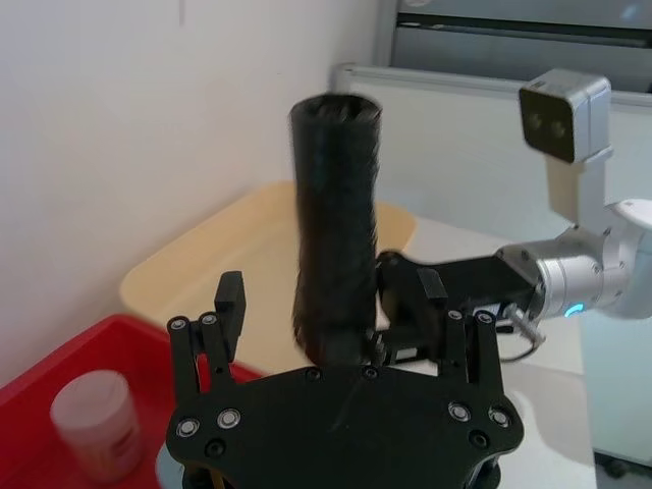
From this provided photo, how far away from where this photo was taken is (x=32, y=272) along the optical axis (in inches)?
14.82

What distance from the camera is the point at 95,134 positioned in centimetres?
40.5

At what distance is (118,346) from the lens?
0.415 meters

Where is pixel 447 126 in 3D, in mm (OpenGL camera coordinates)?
(254, 246, -826)

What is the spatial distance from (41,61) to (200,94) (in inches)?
8.54

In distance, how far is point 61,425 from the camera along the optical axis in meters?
0.281

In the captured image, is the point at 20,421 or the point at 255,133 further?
the point at 255,133

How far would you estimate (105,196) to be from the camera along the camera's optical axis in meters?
0.435

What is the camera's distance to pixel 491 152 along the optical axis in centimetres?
82.4

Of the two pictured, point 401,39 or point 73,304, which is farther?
point 401,39

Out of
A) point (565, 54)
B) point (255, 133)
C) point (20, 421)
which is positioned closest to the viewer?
point (20, 421)

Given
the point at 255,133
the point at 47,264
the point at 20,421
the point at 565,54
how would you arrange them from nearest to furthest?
the point at 20,421
the point at 47,264
the point at 255,133
the point at 565,54

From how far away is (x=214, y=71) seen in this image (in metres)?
0.551

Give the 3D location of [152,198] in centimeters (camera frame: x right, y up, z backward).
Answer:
(-21.7, 6.0, -50.3)

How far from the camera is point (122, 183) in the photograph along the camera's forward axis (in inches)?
17.86

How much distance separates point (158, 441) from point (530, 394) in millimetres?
424

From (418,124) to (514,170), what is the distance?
22.1 cm

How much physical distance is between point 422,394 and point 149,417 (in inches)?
14.05

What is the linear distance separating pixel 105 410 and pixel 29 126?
0.248 meters

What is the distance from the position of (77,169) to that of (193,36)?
227 mm

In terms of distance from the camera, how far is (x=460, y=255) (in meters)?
0.736

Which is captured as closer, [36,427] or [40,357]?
[36,427]

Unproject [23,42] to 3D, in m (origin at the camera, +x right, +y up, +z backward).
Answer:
(-0.244, 0.165, -0.322)
